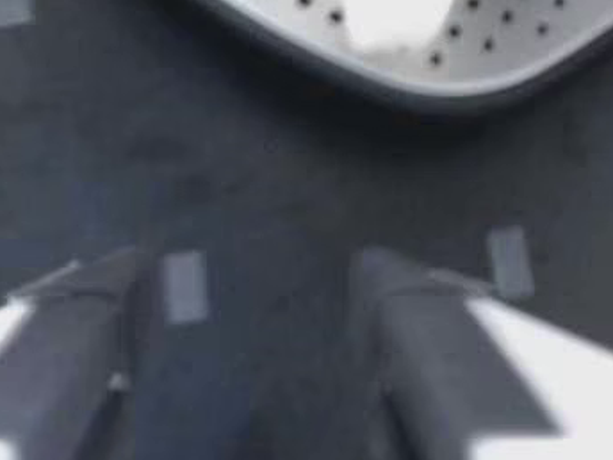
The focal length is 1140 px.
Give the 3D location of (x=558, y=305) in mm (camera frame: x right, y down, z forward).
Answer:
(69, 21, 313)

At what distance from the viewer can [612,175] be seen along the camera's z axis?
32.1 centimetres

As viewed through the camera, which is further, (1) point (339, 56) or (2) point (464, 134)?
(2) point (464, 134)

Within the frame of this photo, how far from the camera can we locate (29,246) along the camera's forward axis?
0.307 metres

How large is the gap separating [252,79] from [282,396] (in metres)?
0.089

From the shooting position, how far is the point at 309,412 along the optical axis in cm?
30.3

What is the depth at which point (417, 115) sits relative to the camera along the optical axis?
0.322 metres

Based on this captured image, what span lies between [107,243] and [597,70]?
5.73 inches

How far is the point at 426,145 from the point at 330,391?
0.242ft

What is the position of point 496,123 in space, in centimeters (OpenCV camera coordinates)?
(5.3, -3.0, 32.3)

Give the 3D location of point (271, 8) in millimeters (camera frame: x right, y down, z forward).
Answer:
(-9, -56, 289)

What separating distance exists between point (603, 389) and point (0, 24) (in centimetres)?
27.1

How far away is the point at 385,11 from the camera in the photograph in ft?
0.765

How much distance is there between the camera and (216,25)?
0.323 metres

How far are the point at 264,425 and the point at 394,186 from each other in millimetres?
75

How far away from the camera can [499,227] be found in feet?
1.039

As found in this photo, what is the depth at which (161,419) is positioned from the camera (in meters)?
0.300

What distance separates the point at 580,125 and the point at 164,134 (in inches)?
4.56

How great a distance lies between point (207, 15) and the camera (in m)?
0.324
